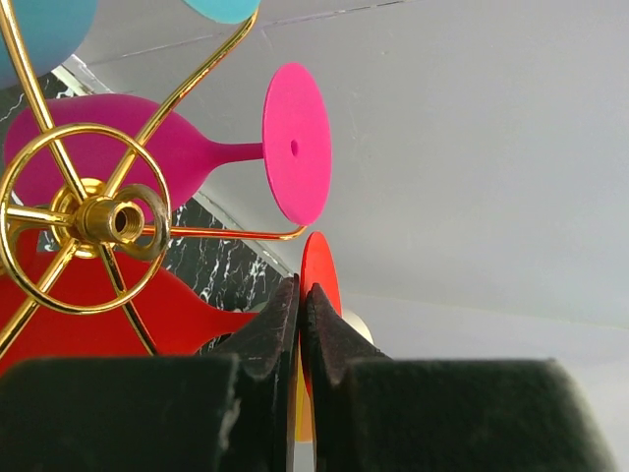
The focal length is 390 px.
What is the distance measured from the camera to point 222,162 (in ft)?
0.67

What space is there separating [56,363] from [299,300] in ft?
0.30

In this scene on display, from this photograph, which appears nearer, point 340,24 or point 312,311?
point 312,311

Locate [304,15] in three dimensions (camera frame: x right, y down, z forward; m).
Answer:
(-0.003, -0.198, 0.339)

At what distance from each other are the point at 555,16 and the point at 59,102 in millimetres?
361

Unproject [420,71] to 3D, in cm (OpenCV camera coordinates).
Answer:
(10.9, -16.2, 37.0)

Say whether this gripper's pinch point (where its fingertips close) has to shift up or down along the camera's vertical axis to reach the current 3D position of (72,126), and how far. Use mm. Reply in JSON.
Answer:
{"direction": "up", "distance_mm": 49}

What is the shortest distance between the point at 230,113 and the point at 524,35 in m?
0.32

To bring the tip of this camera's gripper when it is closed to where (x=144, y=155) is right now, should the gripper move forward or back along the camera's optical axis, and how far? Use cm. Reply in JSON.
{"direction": "back", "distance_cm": 2.2}

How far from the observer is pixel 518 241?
616mm

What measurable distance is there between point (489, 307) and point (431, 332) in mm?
146

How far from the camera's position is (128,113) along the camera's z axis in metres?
0.20

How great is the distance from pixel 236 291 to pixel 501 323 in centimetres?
60.9

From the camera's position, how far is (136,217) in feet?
0.38

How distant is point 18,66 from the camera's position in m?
0.09

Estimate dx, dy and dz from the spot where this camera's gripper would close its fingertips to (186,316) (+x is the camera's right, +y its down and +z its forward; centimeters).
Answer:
(-5.0, 1.4, 1.4)

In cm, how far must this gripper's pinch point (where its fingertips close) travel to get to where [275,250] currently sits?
74.3

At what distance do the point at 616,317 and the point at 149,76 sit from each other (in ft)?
3.06

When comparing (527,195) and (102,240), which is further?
(527,195)

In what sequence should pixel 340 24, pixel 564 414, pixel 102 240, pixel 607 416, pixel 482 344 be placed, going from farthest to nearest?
pixel 482 344
pixel 607 416
pixel 340 24
pixel 102 240
pixel 564 414

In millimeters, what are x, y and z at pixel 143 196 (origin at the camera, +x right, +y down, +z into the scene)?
(-44, -11, 104)

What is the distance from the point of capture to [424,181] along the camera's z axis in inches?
20.87

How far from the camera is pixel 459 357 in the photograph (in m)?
0.88

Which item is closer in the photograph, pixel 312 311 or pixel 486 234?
pixel 312 311

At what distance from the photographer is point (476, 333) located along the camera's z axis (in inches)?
35.16

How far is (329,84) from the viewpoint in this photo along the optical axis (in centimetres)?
40.6

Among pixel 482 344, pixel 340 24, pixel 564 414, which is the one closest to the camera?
pixel 564 414
